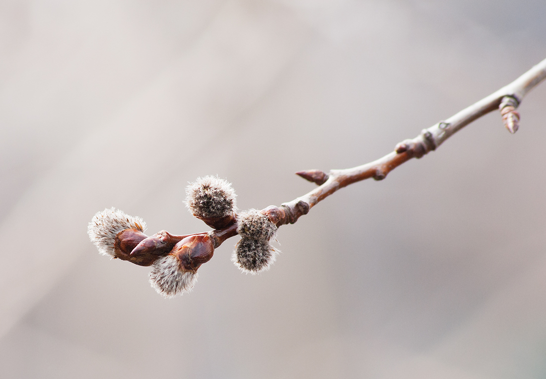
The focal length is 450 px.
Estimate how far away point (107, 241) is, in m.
0.086
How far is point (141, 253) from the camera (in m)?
0.084
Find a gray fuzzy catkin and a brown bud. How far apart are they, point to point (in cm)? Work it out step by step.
Gray fuzzy catkin: pixel (110, 228), depth ≈ 8.6 cm
Brown bud: pixel (157, 244), depth ≈ 8.5 cm
Difference in the image plane ≈ 0.9 cm
Depth difference = 8.6 − 8.5 = 0.1 cm
Distance = √(difference in the image plane² + depth difference²) = √(0.9² + 0.1²) = 0.9 cm
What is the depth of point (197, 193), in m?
0.089
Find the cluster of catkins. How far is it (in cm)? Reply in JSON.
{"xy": [187, 248], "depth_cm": 8.5}
